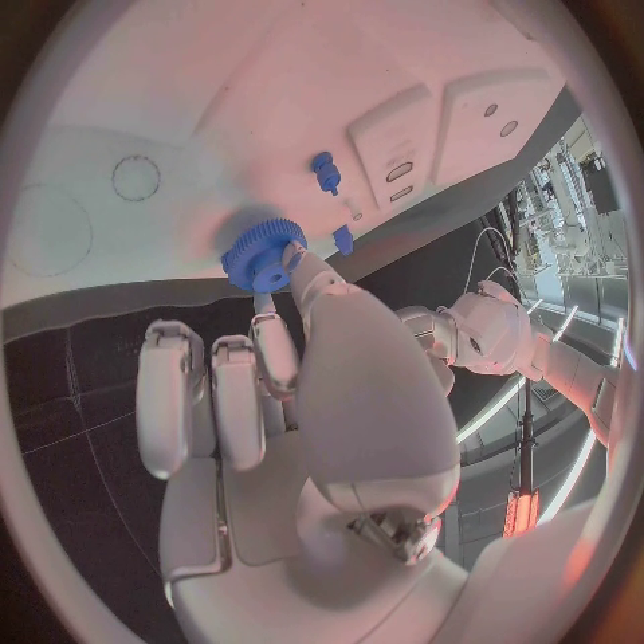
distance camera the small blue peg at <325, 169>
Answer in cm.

9.6 cm or so.

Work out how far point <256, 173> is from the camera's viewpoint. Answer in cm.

Maybe 8.9 cm.

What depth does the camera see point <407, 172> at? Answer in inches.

About 4.8 in from the camera.

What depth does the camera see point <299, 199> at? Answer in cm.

Roughly 13.0 cm.

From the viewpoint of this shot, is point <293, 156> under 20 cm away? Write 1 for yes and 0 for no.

1

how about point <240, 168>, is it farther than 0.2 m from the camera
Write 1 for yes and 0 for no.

0

